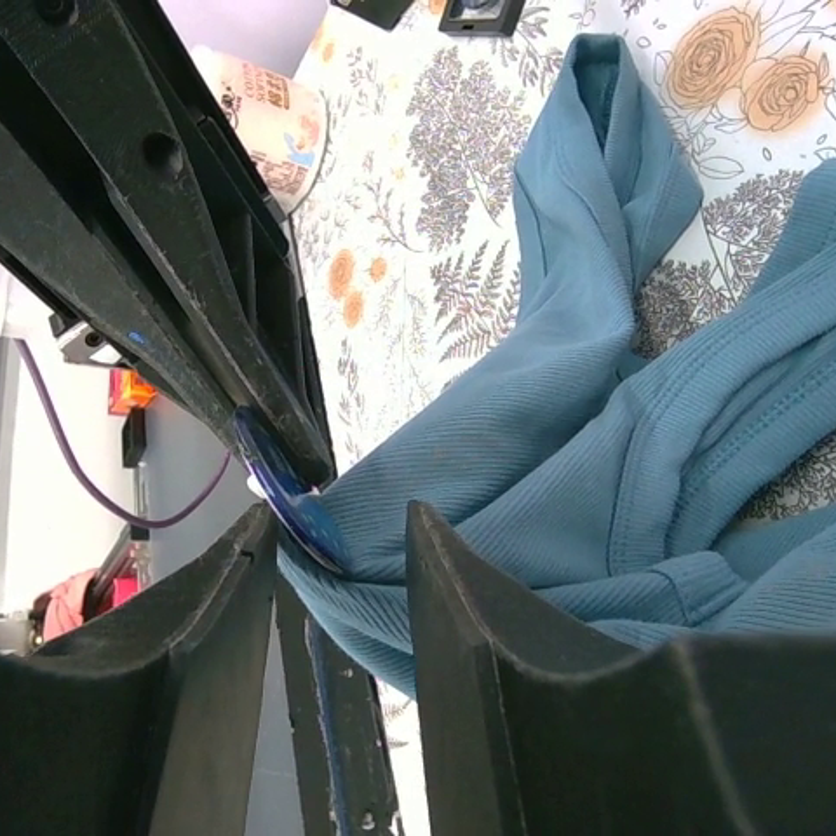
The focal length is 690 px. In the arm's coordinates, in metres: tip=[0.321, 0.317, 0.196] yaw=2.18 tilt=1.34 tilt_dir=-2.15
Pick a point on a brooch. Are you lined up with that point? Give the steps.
Brooch: pixel (298, 502)
Spot straight below the gripper: (746, 545)
Gap right in the image ≈ -0.005 m
Gap up in the image ≈ 0.002 m
Image right, in the arm's axes = (cos(yaw), sin(yaw)) = (cos(2.18), sin(2.18)) = (-0.572, 0.820)
Image up, in the arm's axes = (-sin(yaw), cos(yaw)) = (-0.820, -0.572)
Move = gap right * image right + gap up * image up = -0.005 * (-0.572, 0.820) + 0.002 * (-0.820, -0.572) = (0.001, -0.005) m
Goal = tip + move = (0.321, 0.317) + (0.001, -0.005) = (0.322, 0.312) m
Distance to move = sqrt(0.001^2 + (-0.005)^2) = 0.005 m
Lined up (within 0.02 m)? 0.005 < 0.02, so yes
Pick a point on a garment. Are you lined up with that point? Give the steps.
Garment: pixel (695, 385)
Spot straight below the gripper: (746, 545)
Gap right in the image ≈ 0.006 m, after correcting for the viewing angle (in raw pixels, the point is left of the landing spot)
Gap up in the image ≈ 0.049 m
Image right, in the arm's axes = (cos(yaw), sin(yaw)) = (cos(2.18), sin(2.18)) = (-0.572, 0.820)
Image up, in the arm's axes = (-sin(yaw), cos(yaw)) = (-0.820, -0.572)
Move = gap right * image right + gap up * image up = 0.006 * (-0.572, 0.820) + 0.049 * (-0.820, -0.572) = (-0.044, -0.023) m
Goal = tip + move = (0.321, 0.317) + (-0.044, -0.023) = (0.277, 0.294) m
Distance to move = sqrt((-0.044)^2 + (-0.023)^2) = 0.050 m
Lined up (within 0.02 m)? 0.050 >= 0.02, so no
